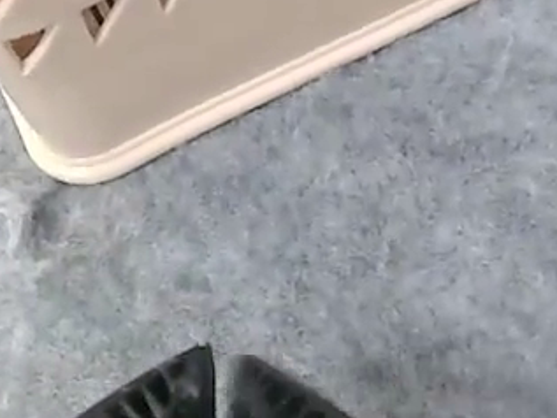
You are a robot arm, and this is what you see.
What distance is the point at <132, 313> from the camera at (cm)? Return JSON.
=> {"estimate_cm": 18.0}
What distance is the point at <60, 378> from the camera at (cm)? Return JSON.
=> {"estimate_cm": 17.4}
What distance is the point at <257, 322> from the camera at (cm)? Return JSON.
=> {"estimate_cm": 17.6}
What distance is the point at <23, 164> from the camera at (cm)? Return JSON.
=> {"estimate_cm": 20.2}
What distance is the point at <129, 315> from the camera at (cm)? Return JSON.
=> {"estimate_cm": 18.0}
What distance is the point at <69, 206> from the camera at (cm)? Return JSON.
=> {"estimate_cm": 19.4}
